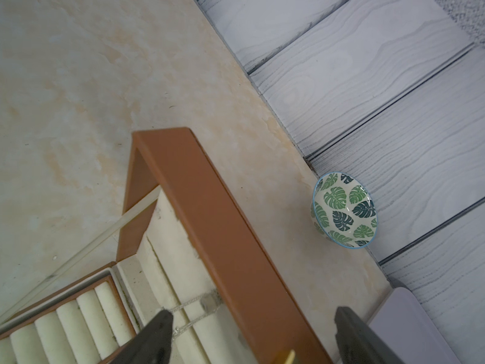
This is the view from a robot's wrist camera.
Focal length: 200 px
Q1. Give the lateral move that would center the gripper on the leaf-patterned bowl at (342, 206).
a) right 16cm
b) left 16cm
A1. a

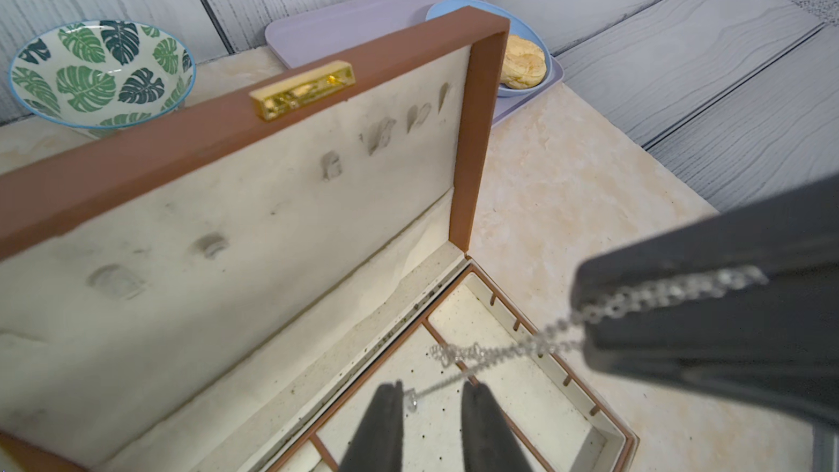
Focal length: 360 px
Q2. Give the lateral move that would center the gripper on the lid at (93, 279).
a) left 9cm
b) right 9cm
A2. a

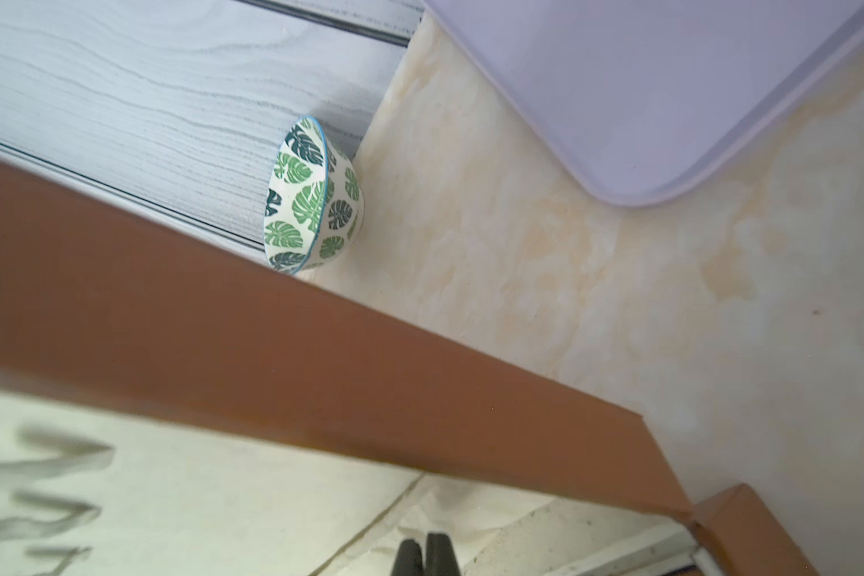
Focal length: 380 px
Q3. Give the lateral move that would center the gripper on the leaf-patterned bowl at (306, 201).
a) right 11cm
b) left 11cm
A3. b

